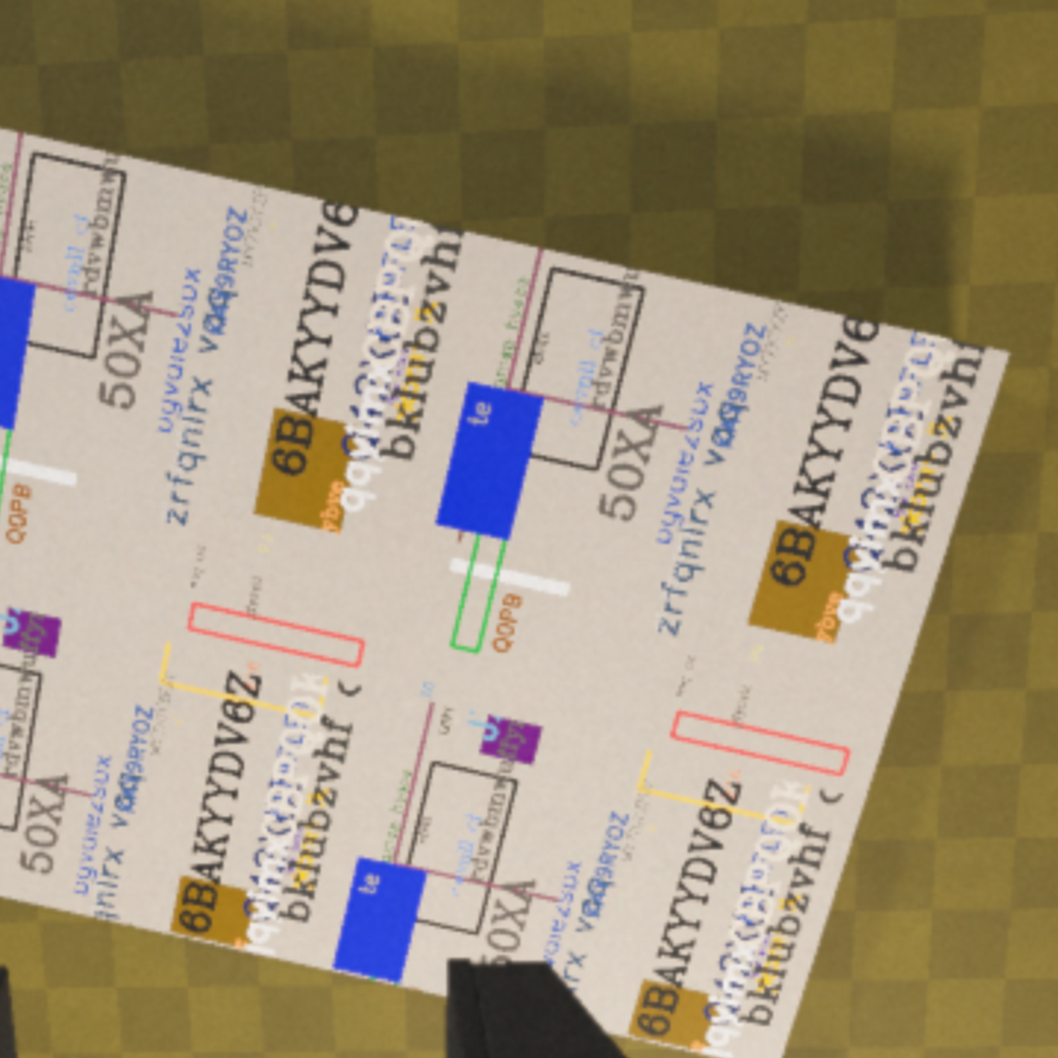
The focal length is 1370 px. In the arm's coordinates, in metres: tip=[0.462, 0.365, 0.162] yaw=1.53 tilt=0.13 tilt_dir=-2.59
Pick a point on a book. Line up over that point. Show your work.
Book: at (345, 577)
Spot straight below the gripper: (336, 658)
Offset right in the image ≈ 0.001 m
Offset up in the image ≈ 0.016 m
Image right, in the arm's axes = (cos(yaw), sin(yaw)) = (cos(1.53), sin(1.53)) = (0.041, 0.999)
Image up, in the arm's axes = (-sin(yaw), cos(yaw)) = (-0.999, 0.041)
Move = offset right · image right + offset up · image up = 0.001 · (0.041, 0.999) + 0.016 · (-0.999, 0.041) = (-0.016, 0.002) m
Target = tip + move = (0.462, 0.365) + (-0.016, 0.002) = (0.446, 0.367) m
Length of the move = √((-0.016)² + 0.002²) = 0.016 m
Lined up already (within 0.02 m)? 0.016 < 0.02, so yes
